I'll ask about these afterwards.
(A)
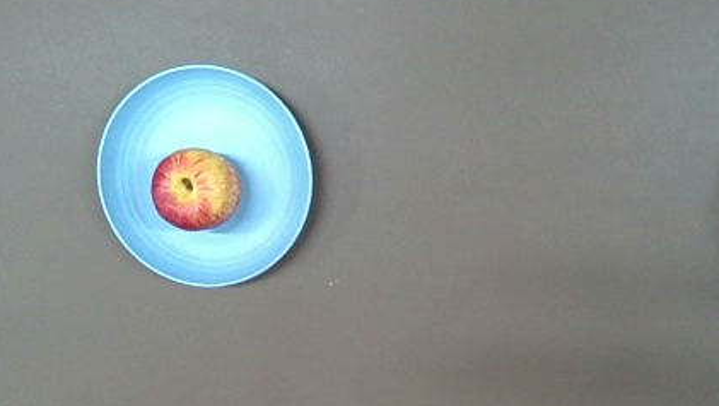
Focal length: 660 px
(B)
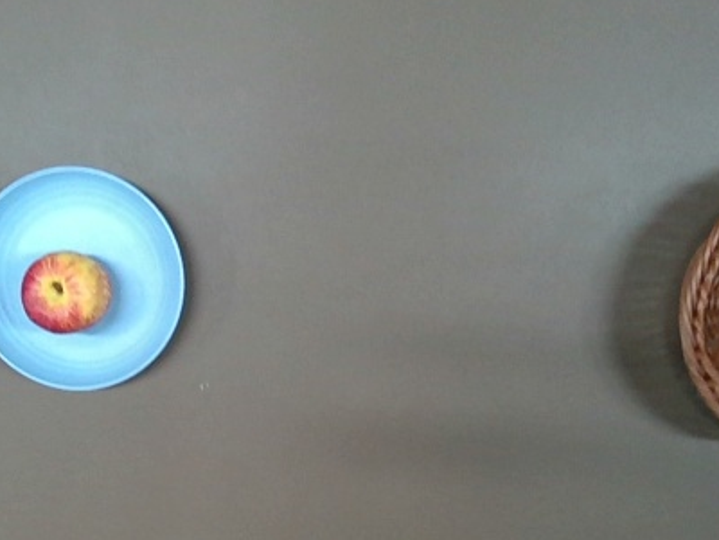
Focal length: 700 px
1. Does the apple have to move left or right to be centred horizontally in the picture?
right
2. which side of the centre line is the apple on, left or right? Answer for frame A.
left
